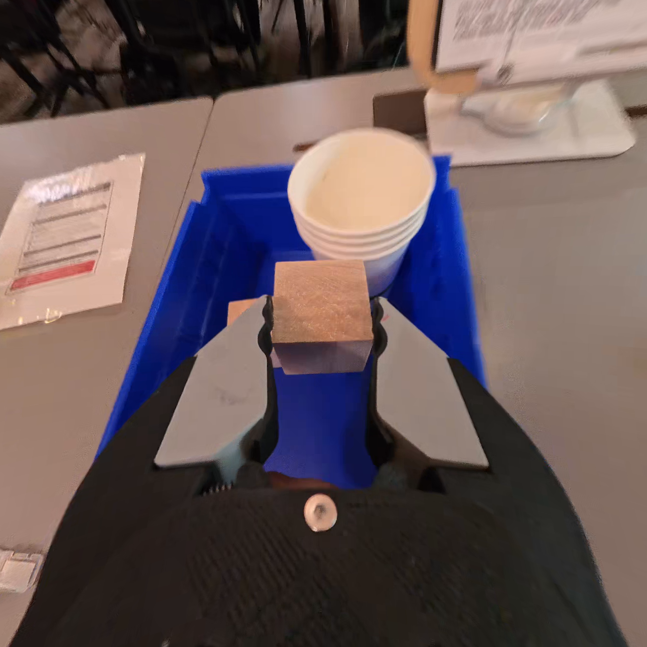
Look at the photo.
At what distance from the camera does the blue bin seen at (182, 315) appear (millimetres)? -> That's 216 mm.
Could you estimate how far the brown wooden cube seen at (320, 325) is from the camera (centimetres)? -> I'd estimate 13.7 cm.
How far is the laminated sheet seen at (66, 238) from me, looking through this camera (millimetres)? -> The laminated sheet seen at (66, 238) sits about 387 mm away.
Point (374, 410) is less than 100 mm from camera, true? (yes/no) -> yes
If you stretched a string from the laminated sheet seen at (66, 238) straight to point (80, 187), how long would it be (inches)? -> roughly 4.1 in
